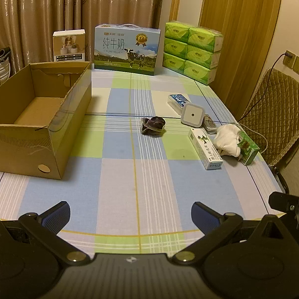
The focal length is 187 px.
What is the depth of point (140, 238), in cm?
28.6
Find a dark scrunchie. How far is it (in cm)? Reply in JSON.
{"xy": [153, 126], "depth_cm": 45.4}
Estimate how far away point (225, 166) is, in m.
0.42
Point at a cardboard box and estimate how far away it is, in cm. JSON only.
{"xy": [31, 119], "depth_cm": 48.1}
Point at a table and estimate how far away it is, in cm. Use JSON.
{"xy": [136, 189], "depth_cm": 35.6}
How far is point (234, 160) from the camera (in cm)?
43.8
